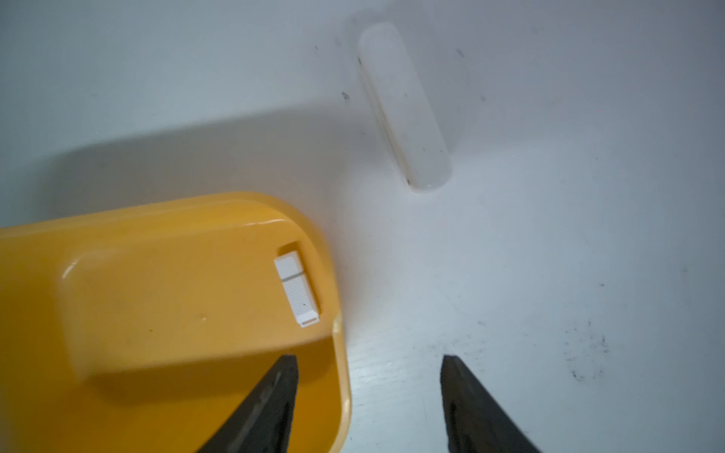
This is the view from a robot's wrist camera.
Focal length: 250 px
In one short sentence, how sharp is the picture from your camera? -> The picture is somewhat soft and blurry.
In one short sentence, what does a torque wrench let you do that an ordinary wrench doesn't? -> It lets you tighten a bolt to a specific torque.
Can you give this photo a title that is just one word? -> Tabletop
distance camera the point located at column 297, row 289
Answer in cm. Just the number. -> 19.8
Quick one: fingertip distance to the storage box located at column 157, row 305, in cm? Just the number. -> 20.0
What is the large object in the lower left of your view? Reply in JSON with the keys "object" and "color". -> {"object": "open bin", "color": "yellow"}
